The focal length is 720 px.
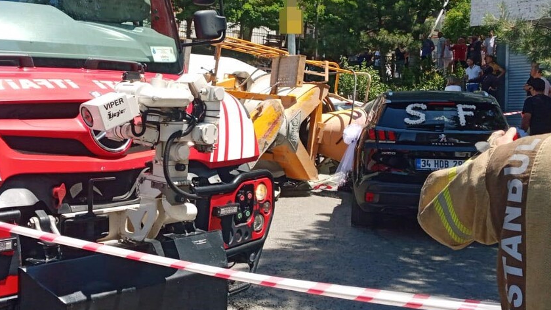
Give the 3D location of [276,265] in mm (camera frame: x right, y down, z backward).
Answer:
(6, 1020, -6701)

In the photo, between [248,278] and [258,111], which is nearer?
[248,278]

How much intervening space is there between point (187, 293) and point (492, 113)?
18.4ft

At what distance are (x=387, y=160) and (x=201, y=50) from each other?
12270 mm

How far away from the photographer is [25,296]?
2899mm

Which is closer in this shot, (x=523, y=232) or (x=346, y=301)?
(x=523, y=232)

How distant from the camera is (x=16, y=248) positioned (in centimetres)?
293

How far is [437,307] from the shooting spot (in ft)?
8.70

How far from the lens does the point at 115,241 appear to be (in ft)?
11.4

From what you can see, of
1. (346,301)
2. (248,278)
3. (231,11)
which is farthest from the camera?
(231,11)

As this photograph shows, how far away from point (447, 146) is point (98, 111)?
17.3 ft

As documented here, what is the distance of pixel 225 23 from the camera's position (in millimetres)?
4962

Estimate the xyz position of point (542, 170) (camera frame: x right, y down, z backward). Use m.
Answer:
(0.66, 0.04, -1.82)

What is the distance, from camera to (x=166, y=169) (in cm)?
339

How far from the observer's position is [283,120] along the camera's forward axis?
9.61 metres

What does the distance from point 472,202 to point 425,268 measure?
16.4 ft

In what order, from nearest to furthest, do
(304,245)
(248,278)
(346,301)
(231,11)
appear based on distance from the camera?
(248,278)
(346,301)
(304,245)
(231,11)

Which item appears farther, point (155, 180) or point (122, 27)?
point (122, 27)

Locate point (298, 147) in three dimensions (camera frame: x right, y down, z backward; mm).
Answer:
(311, -107, -10087)

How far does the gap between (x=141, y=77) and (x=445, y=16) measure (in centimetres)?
3066

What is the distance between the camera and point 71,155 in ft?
10.8

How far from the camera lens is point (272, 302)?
565 cm

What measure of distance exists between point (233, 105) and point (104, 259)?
1.52 meters
